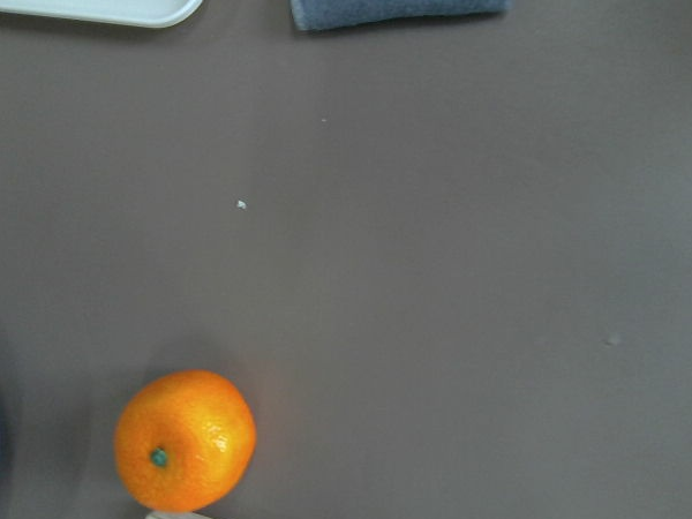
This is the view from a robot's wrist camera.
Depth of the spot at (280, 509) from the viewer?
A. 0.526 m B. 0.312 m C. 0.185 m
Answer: B
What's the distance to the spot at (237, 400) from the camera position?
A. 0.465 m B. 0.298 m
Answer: B
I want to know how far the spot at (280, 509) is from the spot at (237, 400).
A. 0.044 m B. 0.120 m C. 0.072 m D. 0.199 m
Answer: C
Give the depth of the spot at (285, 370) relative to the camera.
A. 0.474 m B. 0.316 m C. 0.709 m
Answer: B
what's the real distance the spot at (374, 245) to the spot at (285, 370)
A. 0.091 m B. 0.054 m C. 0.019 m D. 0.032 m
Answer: A
